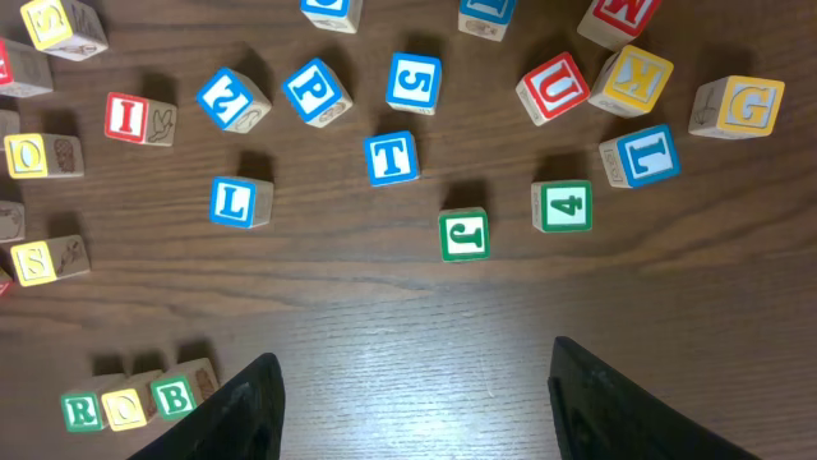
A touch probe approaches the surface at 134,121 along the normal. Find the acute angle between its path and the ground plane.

90 degrees

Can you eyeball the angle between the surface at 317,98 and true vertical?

90 degrees

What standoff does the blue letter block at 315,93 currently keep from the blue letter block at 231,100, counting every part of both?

1.8 cm

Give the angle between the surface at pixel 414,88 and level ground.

0 degrees

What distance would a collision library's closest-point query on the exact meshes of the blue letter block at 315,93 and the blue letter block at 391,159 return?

2.6 cm

